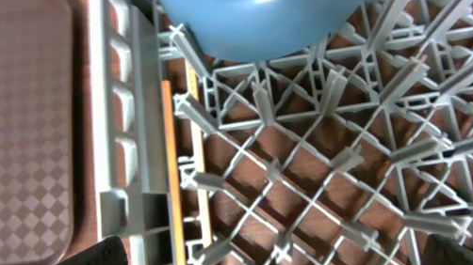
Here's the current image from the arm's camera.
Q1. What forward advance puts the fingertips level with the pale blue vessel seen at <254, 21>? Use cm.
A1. Still 15.1 cm.

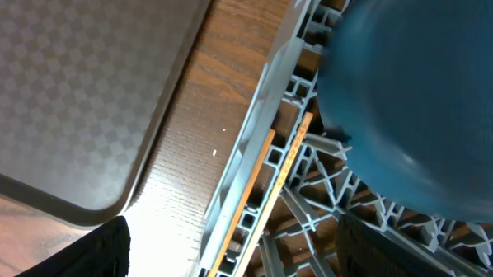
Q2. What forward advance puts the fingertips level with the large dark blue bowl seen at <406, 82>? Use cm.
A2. Still 9.0 cm.

